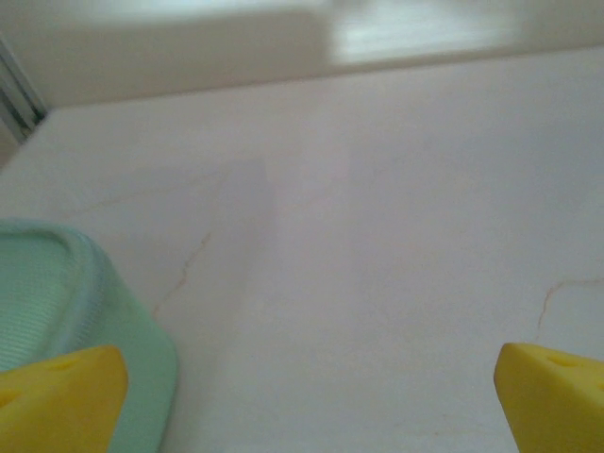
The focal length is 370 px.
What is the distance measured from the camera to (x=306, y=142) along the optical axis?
32.9 centimetres

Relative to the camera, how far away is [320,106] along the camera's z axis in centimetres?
37.2

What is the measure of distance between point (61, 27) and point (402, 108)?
37.1cm

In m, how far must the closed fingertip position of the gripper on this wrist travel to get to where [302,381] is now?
0.098

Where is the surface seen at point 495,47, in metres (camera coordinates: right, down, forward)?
(0.226, -0.209, 0.430)

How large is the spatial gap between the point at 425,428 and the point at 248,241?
0.493 feet

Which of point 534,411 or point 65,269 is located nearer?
point 534,411

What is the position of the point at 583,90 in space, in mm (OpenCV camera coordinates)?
(264, -128, 345)

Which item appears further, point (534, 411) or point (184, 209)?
point (184, 209)

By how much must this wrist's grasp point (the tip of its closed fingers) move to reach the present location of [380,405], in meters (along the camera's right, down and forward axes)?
(0.035, 0.048, 0.077)

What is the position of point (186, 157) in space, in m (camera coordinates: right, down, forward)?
(-0.104, -0.062, 0.332)

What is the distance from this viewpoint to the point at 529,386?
0.262 ft

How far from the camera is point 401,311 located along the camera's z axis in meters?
0.204

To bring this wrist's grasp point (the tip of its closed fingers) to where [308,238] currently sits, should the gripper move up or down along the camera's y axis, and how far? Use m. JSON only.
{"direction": "up", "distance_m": 0.027}

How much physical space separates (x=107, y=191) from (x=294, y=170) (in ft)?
0.519

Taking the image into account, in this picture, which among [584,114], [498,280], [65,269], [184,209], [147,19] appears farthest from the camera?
[147,19]

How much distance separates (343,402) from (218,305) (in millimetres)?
89

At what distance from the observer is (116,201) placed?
0.973ft

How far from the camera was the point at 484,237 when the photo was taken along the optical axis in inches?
9.22

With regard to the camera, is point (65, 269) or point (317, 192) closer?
point (65, 269)

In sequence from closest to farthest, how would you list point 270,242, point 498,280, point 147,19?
1. point 498,280
2. point 270,242
3. point 147,19

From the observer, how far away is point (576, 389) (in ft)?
0.219

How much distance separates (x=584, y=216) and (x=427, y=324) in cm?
13.6

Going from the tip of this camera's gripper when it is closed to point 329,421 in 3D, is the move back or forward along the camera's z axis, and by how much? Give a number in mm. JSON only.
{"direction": "forward", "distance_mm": 75}

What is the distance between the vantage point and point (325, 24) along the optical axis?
407 mm

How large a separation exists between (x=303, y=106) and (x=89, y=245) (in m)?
0.279

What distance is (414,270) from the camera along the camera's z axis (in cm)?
22.2
